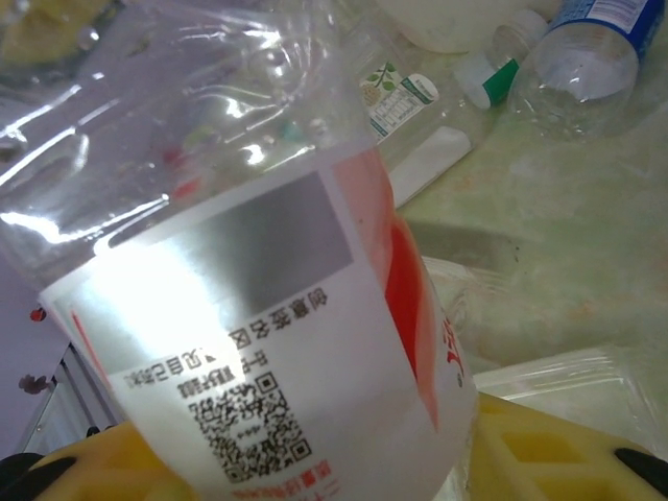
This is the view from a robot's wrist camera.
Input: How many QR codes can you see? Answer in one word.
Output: One
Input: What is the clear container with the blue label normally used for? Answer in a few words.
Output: Holding a drink
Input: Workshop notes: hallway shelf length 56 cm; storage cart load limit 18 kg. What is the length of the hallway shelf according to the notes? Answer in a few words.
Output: 56 cm
Input: Estimate the distance that separates the spot at pixel (x=534, y=215) and the spot at (x=491, y=78).
Output: 100 millimeters.
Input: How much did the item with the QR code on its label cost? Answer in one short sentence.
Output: I can't tell its price from the photo.
